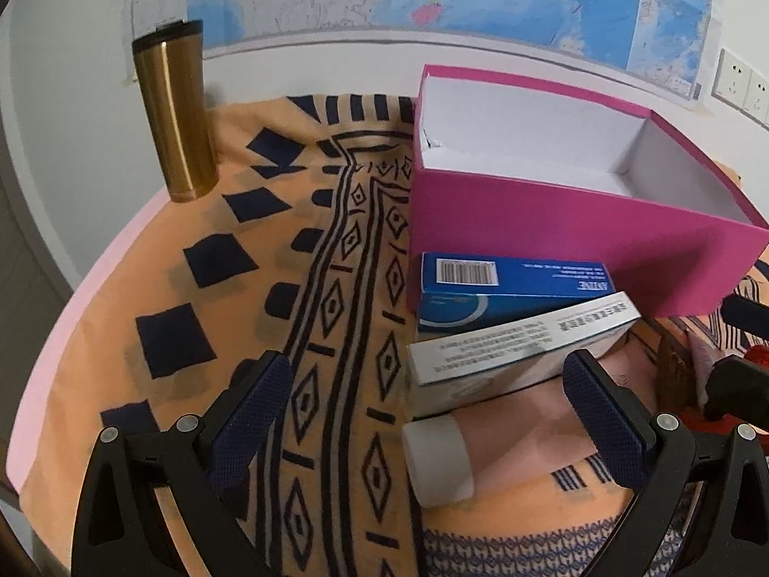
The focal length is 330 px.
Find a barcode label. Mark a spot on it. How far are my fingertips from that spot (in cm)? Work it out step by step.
Where the fingertips would meet: at (426, 344), depth ≈ 13.1 cm
Barcode label: at (451, 271), depth ≈ 16.4 cm
Forward = object depth − fingertip depth = 16.4 − 13.1 = 3.3 cm
Right of the fingertips ≈ 1.2 cm
Down from the fingertips ≈ -2.8 cm
Distance = √(forward² + right² + down²) = √(3.3² + 1.2² + (-2.8)²) = 4.5 cm
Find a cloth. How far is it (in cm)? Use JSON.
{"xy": [290, 259], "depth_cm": 24.3}
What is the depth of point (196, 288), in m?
0.208
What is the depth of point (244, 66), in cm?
35.3
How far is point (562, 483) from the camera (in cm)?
13.5
